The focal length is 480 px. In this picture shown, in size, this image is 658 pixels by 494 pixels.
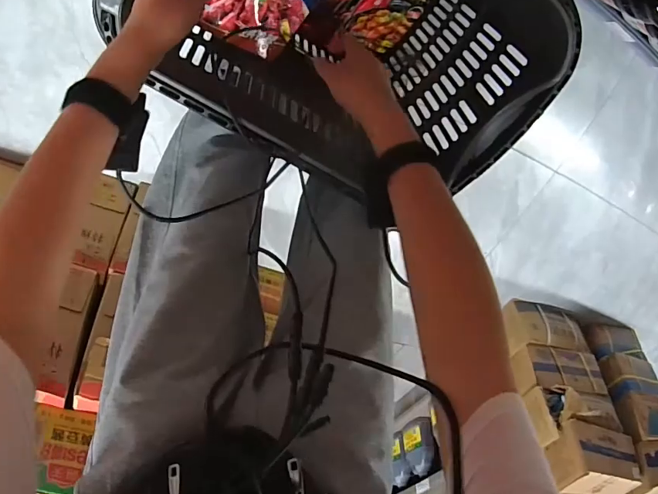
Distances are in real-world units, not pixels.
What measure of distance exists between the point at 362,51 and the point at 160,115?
0.693 meters

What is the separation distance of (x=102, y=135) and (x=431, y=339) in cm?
27.7

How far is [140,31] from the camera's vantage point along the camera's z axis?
314mm

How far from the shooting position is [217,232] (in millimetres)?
581

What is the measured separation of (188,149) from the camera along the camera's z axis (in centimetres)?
69.9

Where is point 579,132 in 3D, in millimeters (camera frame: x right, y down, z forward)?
(676, -293, 1115)

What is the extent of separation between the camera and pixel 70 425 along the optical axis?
2.193ft

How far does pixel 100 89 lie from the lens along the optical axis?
0.304 meters

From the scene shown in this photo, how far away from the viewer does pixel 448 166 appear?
2.074ft

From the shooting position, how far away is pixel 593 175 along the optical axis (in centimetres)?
118.7

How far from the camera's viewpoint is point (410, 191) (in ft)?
1.240

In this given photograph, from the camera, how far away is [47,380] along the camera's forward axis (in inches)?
26.59

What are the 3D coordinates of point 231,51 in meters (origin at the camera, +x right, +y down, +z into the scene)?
(-0.127, -0.267, 0.603)

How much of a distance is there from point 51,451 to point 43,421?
57mm

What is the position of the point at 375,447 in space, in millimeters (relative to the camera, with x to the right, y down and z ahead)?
(55, 210, 472)
